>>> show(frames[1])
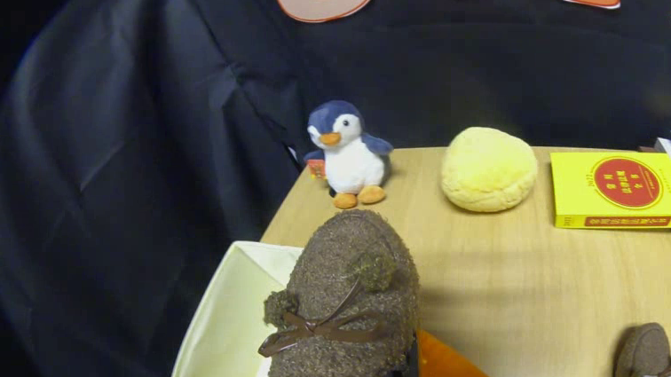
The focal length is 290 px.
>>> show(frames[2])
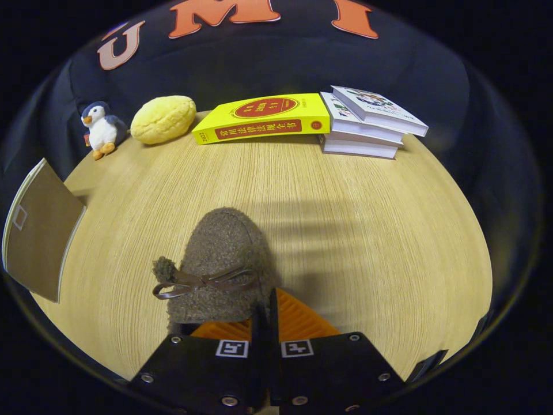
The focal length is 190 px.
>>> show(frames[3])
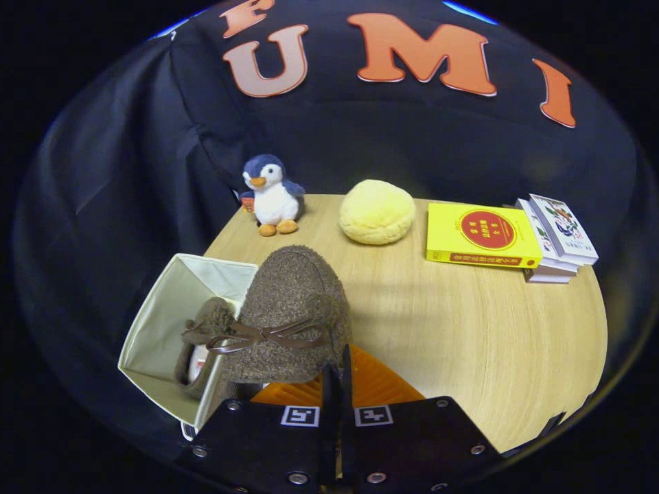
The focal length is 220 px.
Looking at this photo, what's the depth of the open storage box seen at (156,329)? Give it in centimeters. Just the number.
27.2
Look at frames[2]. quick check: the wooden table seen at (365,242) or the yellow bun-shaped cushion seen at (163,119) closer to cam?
wooden table
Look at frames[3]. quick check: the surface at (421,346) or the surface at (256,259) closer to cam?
surface at (421,346)
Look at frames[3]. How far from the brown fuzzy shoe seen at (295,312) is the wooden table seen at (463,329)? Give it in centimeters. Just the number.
33.8
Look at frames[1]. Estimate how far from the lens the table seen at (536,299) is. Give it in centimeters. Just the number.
30.4
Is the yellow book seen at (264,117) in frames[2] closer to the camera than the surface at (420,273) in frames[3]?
yes
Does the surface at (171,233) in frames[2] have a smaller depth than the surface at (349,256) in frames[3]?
yes
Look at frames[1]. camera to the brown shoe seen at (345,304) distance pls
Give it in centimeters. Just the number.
11.4
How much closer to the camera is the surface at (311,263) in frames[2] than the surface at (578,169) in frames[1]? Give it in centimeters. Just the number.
18.9
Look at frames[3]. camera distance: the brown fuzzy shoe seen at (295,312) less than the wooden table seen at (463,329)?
yes
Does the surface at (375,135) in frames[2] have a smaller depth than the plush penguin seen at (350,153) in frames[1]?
yes
